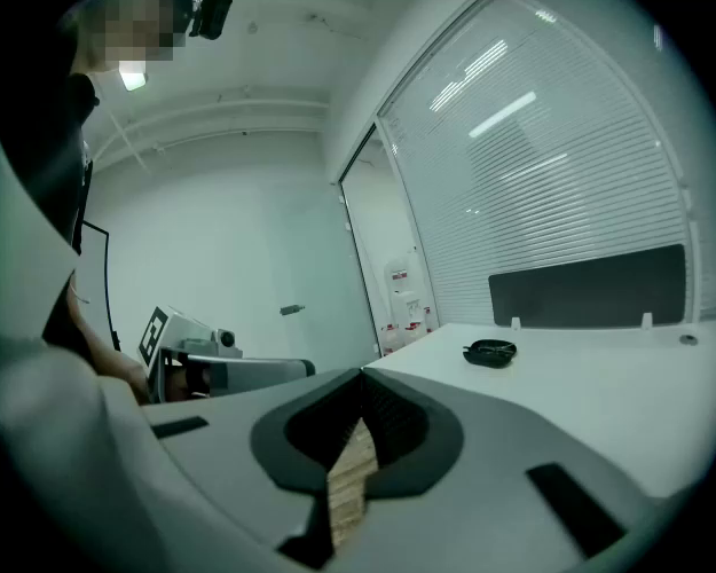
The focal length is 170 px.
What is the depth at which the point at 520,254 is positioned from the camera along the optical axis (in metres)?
0.54

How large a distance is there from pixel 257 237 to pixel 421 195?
139.7 cm

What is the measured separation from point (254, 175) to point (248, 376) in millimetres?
2102

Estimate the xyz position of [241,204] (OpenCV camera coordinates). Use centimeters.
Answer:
(-112.9, -79.2, 140.4)

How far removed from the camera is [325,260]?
165.3 centimetres

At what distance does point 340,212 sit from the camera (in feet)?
5.87

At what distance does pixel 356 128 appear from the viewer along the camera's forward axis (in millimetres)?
1229

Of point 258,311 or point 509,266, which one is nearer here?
point 509,266

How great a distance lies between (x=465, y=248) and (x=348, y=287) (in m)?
1.14

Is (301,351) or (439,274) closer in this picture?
(439,274)

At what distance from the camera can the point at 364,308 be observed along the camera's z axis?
1.73 metres

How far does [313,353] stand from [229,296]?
88.9 centimetres

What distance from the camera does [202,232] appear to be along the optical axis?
1239 mm

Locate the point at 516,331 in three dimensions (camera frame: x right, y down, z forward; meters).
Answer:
(0.650, 0.186, 0.551)

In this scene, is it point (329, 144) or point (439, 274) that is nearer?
point (439, 274)

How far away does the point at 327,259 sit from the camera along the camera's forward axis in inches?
65.24

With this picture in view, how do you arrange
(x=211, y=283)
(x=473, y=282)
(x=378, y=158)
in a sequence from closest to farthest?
(x=473, y=282), (x=211, y=283), (x=378, y=158)

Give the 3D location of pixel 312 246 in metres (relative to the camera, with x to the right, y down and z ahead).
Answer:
(-0.442, -0.381, 1.620)

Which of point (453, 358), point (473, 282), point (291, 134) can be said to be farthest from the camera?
point (291, 134)

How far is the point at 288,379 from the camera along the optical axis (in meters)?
0.11

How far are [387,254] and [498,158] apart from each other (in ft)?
5.59

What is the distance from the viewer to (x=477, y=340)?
0.56 metres

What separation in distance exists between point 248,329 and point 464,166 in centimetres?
183.9
